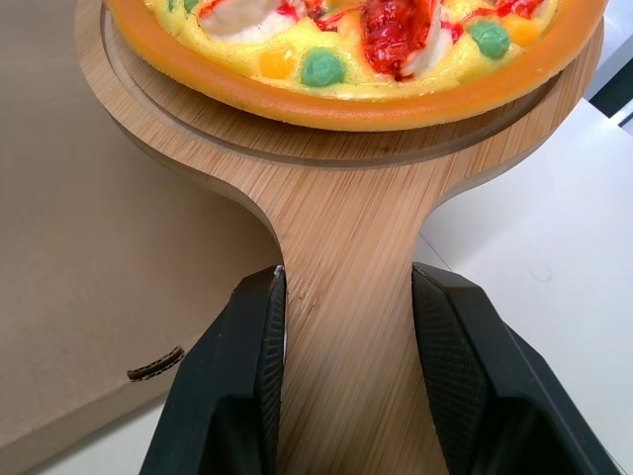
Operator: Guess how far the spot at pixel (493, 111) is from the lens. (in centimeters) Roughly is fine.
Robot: Close to 12 cm.
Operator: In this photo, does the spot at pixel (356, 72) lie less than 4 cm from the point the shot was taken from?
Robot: no
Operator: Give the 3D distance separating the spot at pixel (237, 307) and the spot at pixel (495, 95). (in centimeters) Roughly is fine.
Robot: ~9 cm
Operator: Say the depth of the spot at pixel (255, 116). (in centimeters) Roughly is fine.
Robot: Roughly 12 cm.
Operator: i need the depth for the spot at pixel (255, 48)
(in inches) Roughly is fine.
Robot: The depth is 4 in.
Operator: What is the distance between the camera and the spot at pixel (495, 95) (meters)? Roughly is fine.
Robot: Roughly 0.10 m from the viewpoint.
